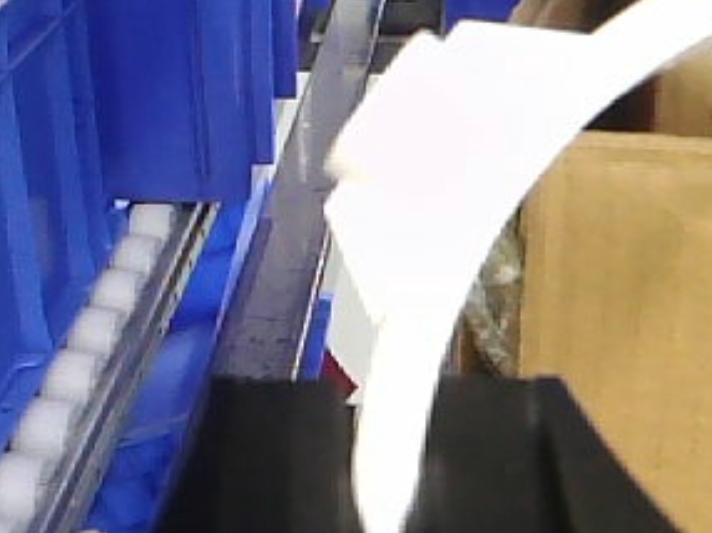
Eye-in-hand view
- Estimate how far from the lens the spot at pixel <663, 168> is.
Options: 91.5 cm | 15.7 cm | 28.2 cm | 50.8 cm
- 28.2 cm
- Estimate how far from the lens the spot at pixel <60, 48> is.
Options: 51.8 cm | 77.4 cm
- 51.8 cm
- Estimate how far from the lens the spot at pixel <538, 8> is.
Options: 14.0 cm | 8.7 cm | 22.4 cm | 35.9 cm
- 35.9 cm
- Estimate how far from the lens the spot at pixel <494, 190> is.
Options: 2.6 cm | 5.2 cm | 10.4 cm | 1.3 cm
- 10.4 cm
- Estimate how far from the lens the spot at pixel <456, 173> is.
Options: 25.1 cm | 11.6 cm
- 11.6 cm
- Estimate how far from the lens the spot at pixel <496, 260> is.
Options: 3.9 cm | 15.4 cm | 7.7 cm | 30.6 cm
- 30.6 cm
